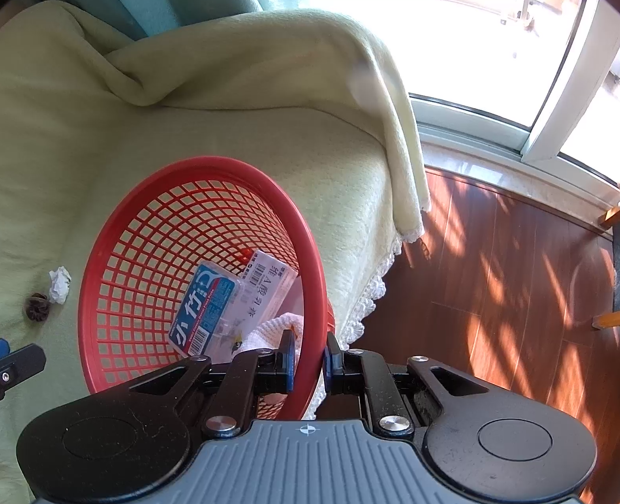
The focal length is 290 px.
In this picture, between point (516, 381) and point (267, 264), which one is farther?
point (516, 381)

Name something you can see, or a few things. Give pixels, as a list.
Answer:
- white cloth (275,332)

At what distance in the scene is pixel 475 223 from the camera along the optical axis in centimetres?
73.6

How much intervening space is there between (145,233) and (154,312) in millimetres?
67

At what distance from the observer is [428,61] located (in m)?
0.716

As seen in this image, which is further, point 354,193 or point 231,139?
point 231,139

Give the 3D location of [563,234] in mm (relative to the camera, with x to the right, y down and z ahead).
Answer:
(778, -63, 661)

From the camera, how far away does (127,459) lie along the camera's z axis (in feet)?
0.122

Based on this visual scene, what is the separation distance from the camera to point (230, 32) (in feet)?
1.110

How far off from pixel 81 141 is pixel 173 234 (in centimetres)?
50.4

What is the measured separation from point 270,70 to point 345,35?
14.1 centimetres

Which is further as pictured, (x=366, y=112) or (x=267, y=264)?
(x=366, y=112)

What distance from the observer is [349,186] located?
1.307ft

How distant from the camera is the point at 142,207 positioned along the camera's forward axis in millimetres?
182

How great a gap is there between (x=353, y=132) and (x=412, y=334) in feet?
1.624

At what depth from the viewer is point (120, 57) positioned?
1.358 ft

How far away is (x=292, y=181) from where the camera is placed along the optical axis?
0.402 m

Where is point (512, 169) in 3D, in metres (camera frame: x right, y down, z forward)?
(0.648, -0.273, 0.763)
